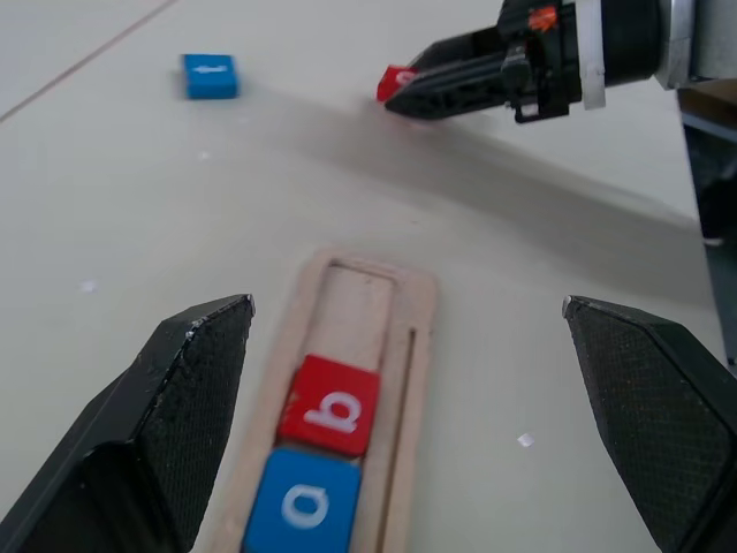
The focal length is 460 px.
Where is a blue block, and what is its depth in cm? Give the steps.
Position in the image: (303, 513)
Edges: (257, 498), (353, 518)
Size in the image = √((353 - 257)² + (518 - 498)²) = 98 px
Real size ≈ 3.1 cm
Distance = focal length · real size / size in the image = 460 · 3.1 / 98 = 14.6 cm
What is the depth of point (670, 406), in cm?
6.7
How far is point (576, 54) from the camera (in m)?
0.201
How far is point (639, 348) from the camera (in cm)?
7.5
